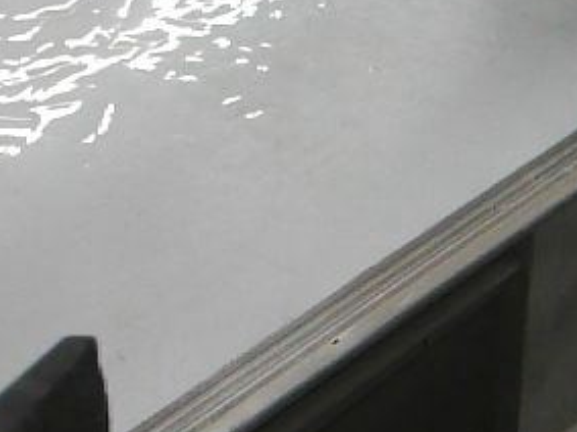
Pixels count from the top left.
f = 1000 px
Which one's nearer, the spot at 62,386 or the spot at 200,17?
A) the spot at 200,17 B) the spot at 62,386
B
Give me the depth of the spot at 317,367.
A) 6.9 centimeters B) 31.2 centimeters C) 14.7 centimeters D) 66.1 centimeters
B
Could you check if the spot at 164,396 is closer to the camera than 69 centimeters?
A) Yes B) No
A
